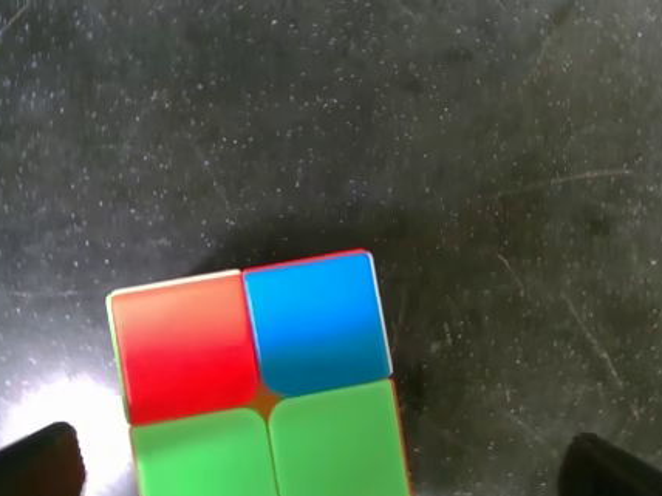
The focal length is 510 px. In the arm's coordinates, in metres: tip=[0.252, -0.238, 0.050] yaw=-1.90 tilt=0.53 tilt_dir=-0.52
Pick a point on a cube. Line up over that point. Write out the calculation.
Cube: at (255, 397)
Spot straight below the gripper: (323, 438)
Offset right in the picture ≈ -0.014 m
Offset up in the picture ≈ 0.009 m
Picture right, in the arm's axes = (cos(yaw), sin(yaw)) = (cos(-1.90), sin(-1.90)) = (-0.323, -0.946)
Picture up, in the arm's axes = (-sin(yaw), cos(yaw)) = (0.946, -0.323)
Move = offset right × picture right + offset up × picture up = -0.014 × (-0.323, -0.946) + 0.009 × (0.946, -0.323) = (0.013, 0.010) m
Target = tip + move = (0.252, -0.238) + (0.013, 0.010) = (0.265, -0.228) m
Length of the move = √(0.013² + 0.010²) = 0.016 m
Already lined up (within 0.02 m)? 0.016 < 0.02, so yes
